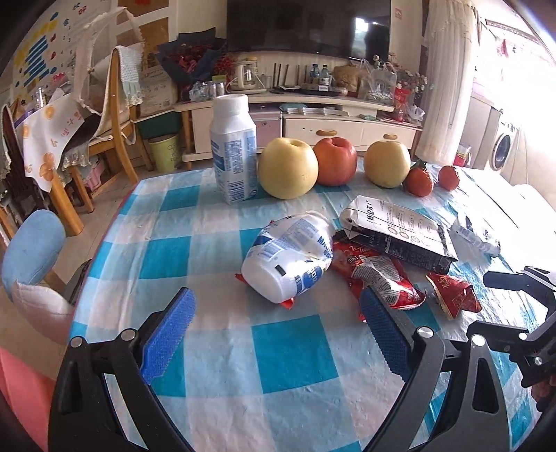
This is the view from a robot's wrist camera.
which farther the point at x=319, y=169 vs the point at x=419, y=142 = point at x=419, y=142
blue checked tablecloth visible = Yes.
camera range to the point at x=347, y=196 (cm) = 29.5
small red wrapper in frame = Yes.
